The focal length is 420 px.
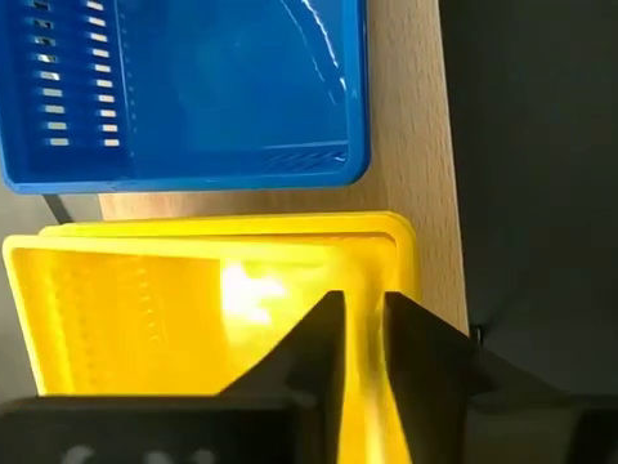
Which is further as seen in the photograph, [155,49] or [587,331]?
[587,331]

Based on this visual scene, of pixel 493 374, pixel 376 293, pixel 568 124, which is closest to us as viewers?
pixel 493 374

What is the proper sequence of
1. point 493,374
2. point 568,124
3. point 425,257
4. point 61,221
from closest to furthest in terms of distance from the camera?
point 493,374 < point 425,257 < point 568,124 < point 61,221

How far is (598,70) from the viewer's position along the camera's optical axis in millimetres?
254

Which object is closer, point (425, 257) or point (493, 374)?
point (493, 374)

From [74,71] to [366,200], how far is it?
14.5cm

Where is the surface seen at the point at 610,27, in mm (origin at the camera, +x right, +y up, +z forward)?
(187, 126, 248)

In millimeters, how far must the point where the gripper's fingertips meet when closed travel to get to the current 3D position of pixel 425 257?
66

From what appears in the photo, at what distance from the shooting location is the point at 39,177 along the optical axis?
0.18 meters

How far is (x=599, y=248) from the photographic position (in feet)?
0.88

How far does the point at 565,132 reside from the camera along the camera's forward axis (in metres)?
0.27

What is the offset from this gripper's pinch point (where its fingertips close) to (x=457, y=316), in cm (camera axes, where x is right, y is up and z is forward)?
(4.5, -1.4, 5.7)

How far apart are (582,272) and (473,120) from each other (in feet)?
0.42

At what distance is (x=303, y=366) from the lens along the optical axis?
0.07 meters

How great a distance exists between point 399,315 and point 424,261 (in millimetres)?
82

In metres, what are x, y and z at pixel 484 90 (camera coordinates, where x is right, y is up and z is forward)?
(0.121, 0.097, 0.281)

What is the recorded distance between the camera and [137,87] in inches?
8.36

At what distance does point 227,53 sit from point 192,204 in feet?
0.24

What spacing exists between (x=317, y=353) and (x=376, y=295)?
4.1cm

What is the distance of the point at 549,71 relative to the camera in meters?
0.26

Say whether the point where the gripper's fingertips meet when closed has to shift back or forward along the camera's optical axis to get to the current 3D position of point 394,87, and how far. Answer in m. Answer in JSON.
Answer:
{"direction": "forward", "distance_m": 0.051}

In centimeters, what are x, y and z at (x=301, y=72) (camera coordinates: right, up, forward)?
(-0.3, 7.0, 18.5)

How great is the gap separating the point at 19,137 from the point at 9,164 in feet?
0.04

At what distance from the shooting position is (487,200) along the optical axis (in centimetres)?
29.1

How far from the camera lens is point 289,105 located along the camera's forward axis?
192 mm

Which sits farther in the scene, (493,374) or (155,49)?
(155,49)

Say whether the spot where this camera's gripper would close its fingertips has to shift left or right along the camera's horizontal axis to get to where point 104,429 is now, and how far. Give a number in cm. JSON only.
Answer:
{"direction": "left", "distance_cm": 3.2}
